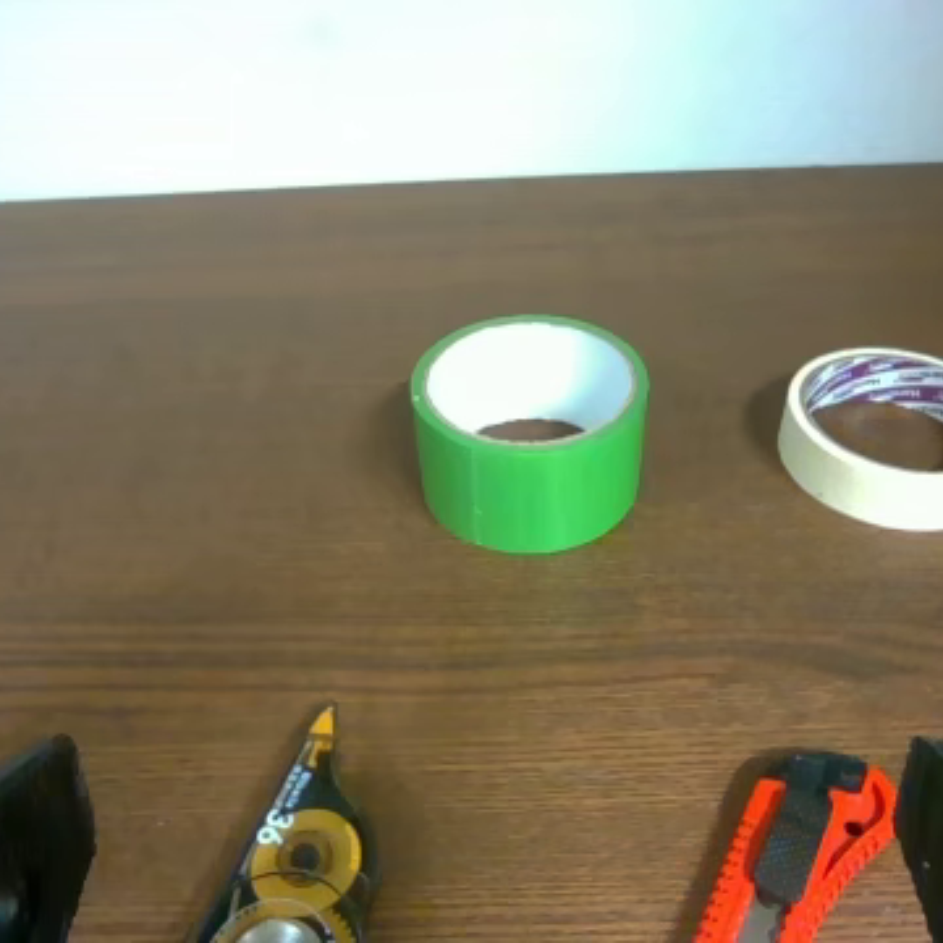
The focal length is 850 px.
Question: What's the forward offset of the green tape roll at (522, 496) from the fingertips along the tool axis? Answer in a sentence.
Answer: The green tape roll at (522, 496) lies ahead of the gripper tips, along the gripper axis, by 20.0 centimeters.

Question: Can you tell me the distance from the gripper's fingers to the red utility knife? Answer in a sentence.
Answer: The red utility knife lies roughly 16.8 centimeters from the fingertips.

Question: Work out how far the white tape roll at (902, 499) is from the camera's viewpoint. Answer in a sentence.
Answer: The z-distance from the camera to the white tape roll at (902, 499) is 31.8 centimeters.

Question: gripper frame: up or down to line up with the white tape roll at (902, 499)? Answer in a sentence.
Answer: For pointing at the white tape roll at (902, 499), the required vertical shift in the gripper frame is down.

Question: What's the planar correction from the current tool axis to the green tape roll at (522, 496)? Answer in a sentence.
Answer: The sideways and vertical offset from the gripper's axis to the green tape roll at (522, 496) is 0.6 centimeters right and 6.4 centimeters down.

